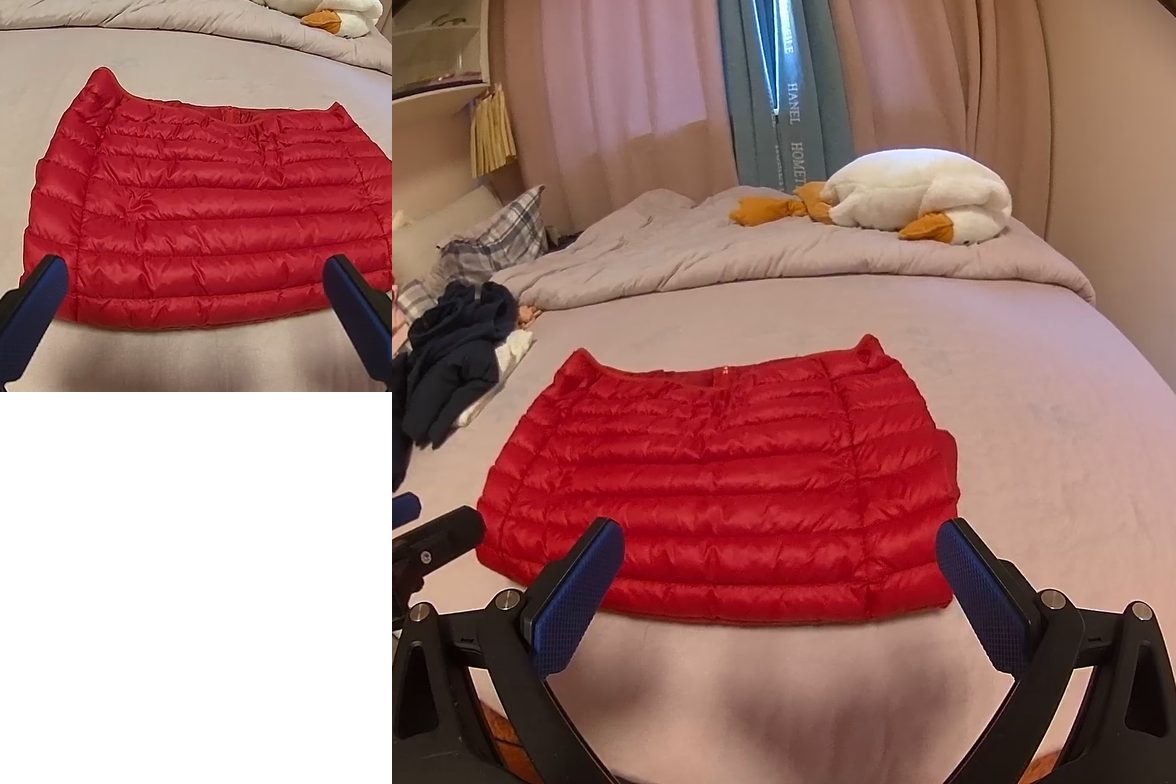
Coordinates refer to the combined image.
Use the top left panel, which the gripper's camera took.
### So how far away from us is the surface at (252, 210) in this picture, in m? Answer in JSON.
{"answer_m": 0.261}

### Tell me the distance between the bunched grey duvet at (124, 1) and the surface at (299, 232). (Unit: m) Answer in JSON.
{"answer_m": 0.719}

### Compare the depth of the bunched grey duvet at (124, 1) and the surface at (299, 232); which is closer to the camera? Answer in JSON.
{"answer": "surface at (299, 232)"}

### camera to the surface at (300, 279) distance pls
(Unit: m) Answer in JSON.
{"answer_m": 0.246}

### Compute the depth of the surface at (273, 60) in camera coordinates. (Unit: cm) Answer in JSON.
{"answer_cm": 67.6}

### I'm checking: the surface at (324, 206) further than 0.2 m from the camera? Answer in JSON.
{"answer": true}

